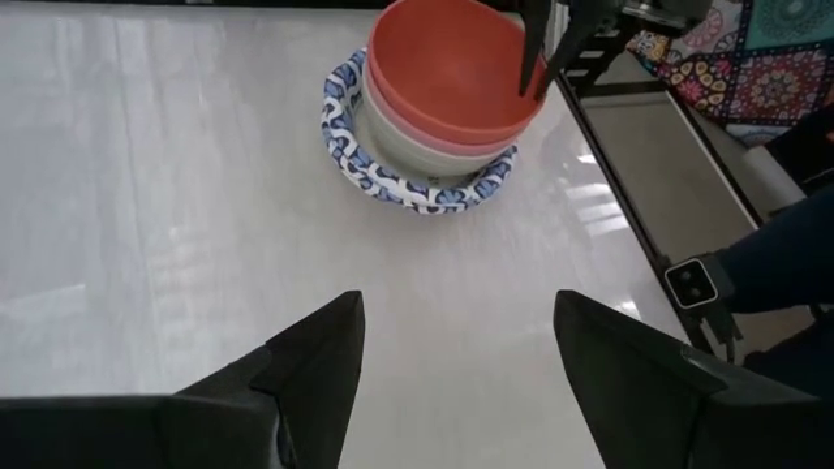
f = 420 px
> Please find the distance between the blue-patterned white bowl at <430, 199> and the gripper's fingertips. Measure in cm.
24.9 cm.
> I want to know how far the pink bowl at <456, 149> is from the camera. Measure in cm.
33.3 cm.
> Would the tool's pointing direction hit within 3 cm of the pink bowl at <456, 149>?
Yes.
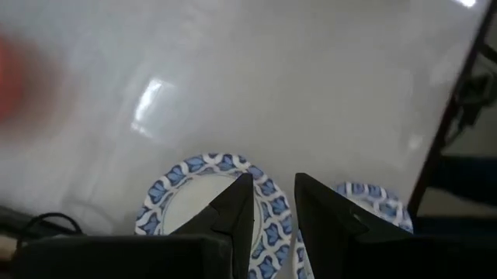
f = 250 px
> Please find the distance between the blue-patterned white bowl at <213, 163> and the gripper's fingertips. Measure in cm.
19.5 cm.
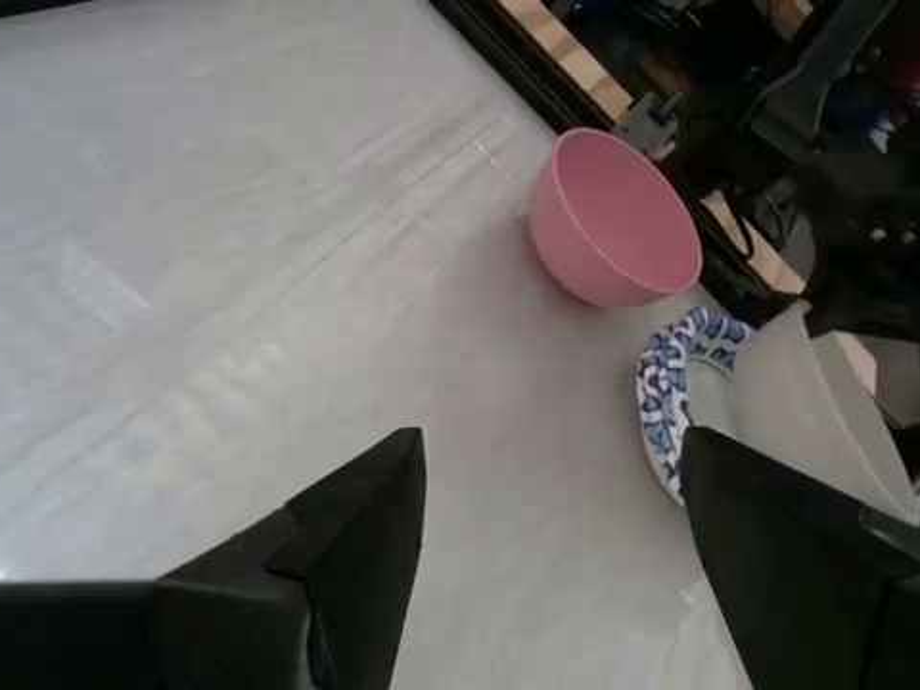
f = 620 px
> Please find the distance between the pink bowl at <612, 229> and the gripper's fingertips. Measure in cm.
44.3 cm.
